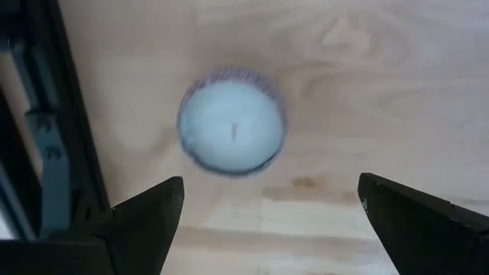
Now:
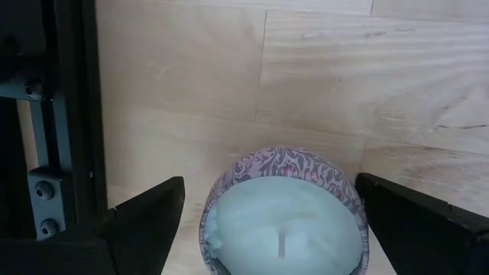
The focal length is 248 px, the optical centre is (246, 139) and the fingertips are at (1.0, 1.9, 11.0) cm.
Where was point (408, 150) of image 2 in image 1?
[307, 65]
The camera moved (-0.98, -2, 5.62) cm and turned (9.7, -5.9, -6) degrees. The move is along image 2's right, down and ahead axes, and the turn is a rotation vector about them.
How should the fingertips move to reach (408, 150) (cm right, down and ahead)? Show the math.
Same point in image 1: (307, 65)
Lens distortion: small
Without the rotation = (307, 65) rotated by (-9.7, 5.9, 6) degrees = (338, 115)
Parallax in x = 338 - 408 = -70 px
Pixels from centre = 338 - 246 = 92 px
Depth = (focal length · move right - pixels from centre · move ahead) / parallax = (248 · (-0.98) - 92 · 5.62) / (-70) = (-243.04 - 517.04) / (-70) = -760.08 / (-70) = 10.9 cm
Right of the camera = (x - centre x) · depth / focal length = (408 - 246) · 10.9 / 248 = 7.1 cm
Down from the camera = (y - centre y) · depth / focal length = (150 - 139) · 10.9 / 248 = 0.5 cm
Offset = (right, down, depth) - fingertips = (7.1, 0.5, 10.9) - (1.0, 1.9, 11.0) = (6.1, -1.4, -0.1) cm
Is that point where the fingertips would close? no
